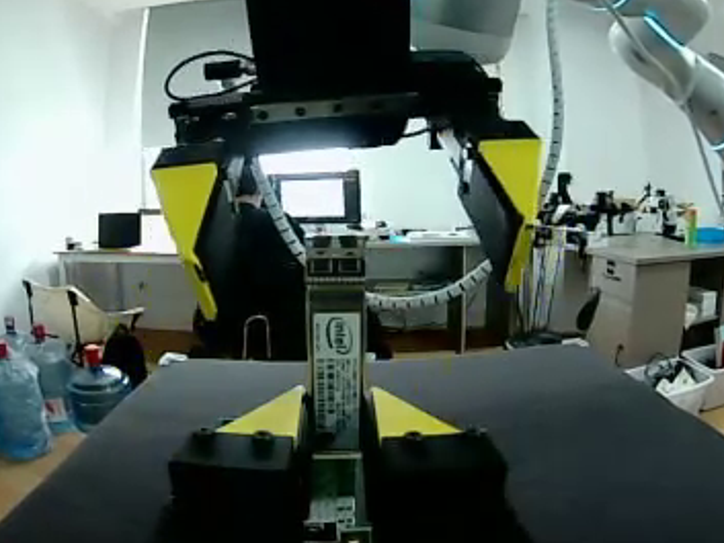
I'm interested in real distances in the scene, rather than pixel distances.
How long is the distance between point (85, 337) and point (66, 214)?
116.0cm

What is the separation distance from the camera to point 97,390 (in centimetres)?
130.5

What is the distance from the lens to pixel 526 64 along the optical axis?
9.315 ft

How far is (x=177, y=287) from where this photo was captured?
306.2cm

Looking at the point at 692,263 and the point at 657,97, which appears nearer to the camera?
the point at 692,263

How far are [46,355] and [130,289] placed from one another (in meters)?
1.630

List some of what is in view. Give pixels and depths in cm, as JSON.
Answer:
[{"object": "module", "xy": [335, 345], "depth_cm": 10.6}]

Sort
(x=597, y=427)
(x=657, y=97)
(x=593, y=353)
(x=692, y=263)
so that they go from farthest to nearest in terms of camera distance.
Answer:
(x=657, y=97), (x=692, y=263), (x=593, y=353), (x=597, y=427)

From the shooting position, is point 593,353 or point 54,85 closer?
point 593,353

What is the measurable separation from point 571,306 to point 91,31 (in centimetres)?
373.2

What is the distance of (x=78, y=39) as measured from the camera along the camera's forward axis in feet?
7.367

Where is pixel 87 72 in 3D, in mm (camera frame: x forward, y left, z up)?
(2435, 2004, 1415)

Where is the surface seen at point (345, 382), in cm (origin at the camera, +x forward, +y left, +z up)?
(10.7, 0.4, -2.8)

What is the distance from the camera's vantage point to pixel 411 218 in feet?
9.827

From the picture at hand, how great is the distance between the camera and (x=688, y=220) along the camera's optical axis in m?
1.759

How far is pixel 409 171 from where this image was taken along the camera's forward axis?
116.38 inches

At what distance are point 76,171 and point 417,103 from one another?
312.3 cm

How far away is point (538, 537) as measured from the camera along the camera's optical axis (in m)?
0.267
